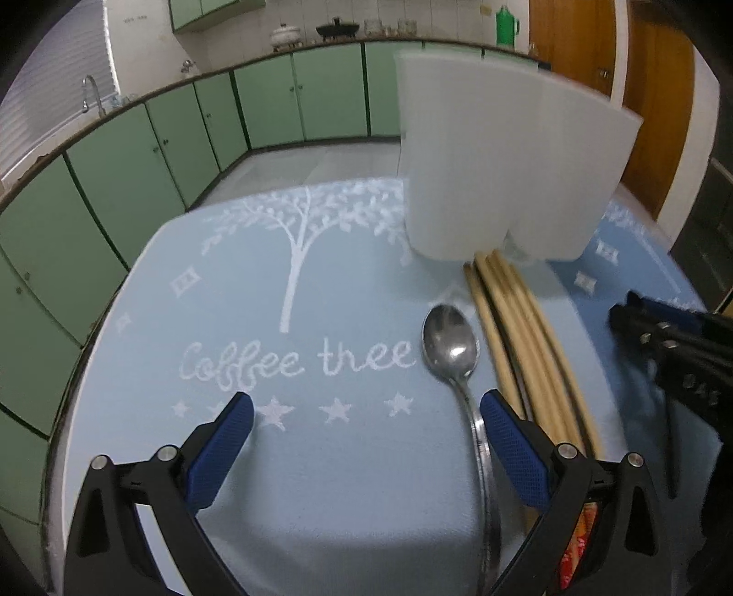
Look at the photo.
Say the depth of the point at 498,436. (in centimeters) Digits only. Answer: 8.9
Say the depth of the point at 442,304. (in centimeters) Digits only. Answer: 14.1
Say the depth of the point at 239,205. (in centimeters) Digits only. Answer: 23.5
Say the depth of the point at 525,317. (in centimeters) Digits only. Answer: 13.3
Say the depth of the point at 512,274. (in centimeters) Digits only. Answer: 15.0
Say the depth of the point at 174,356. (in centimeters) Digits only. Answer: 13.8
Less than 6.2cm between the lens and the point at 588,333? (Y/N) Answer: N
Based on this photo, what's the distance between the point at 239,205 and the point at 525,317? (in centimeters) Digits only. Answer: 25.2
